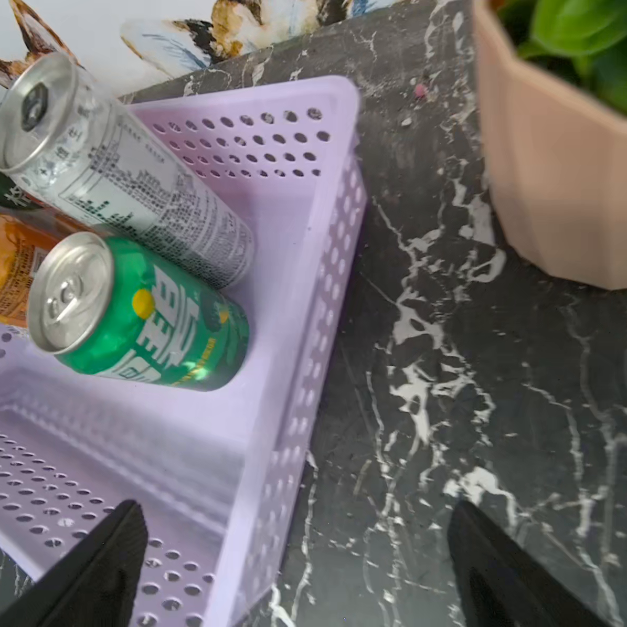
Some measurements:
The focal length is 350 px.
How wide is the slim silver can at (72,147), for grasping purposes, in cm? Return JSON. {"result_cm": 5.4}
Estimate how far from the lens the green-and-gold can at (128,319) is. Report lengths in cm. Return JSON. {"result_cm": 16.5}
